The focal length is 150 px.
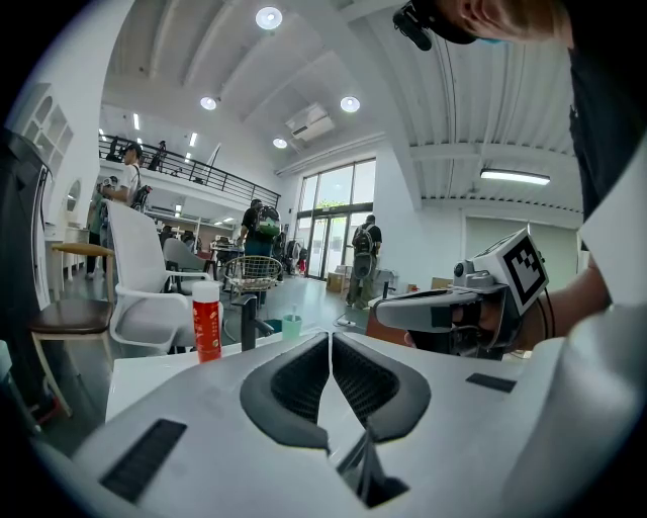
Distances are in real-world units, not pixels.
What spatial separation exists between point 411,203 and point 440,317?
13.914 feet

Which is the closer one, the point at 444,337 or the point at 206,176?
the point at 444,337

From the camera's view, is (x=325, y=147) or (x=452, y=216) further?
(x=325, y=147)

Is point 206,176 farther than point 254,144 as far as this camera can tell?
No

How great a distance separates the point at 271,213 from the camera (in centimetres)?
184.2

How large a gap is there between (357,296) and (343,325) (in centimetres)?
84.1

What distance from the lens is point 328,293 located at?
347.3 cm

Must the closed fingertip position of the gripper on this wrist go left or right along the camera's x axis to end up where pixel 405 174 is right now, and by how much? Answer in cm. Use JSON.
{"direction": "right", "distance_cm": 132.2}

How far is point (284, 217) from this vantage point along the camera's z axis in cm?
590.8

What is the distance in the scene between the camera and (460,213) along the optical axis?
284.9 cm

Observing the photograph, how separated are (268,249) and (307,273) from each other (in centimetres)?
363.3

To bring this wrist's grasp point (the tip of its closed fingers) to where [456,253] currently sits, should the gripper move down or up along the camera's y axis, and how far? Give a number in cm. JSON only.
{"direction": "up", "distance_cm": 17.7}

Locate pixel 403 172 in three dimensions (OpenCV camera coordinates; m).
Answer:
(1.269, -1.412, 2.145)

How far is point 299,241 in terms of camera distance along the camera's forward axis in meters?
5.655

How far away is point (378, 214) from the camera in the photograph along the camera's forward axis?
397.2cm

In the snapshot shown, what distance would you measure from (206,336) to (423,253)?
3990 mm

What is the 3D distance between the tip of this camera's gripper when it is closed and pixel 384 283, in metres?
1.390

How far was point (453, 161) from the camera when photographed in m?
1.729

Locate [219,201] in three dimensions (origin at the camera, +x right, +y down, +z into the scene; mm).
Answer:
(-3731, -2005, 4557)

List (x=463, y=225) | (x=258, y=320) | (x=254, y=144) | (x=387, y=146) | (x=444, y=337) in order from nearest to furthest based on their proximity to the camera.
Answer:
(x=444, y=337) < (x=258, y=320) < (x=463, y=225) < (x=387, y=146) < (x=254, y=144)

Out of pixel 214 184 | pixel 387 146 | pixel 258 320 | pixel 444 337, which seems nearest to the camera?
pixel 444 337

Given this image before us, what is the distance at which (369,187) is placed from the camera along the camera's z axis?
4.533 metres

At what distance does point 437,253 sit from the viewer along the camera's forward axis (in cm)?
312.4

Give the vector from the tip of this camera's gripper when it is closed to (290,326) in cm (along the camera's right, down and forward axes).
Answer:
(-12.0, 16.0, 34.2)

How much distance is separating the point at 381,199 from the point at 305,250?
2969 millimetres

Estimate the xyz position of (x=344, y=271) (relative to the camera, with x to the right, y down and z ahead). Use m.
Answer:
(0.472, 0.336, 3.947)

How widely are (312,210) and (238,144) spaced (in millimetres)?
4075
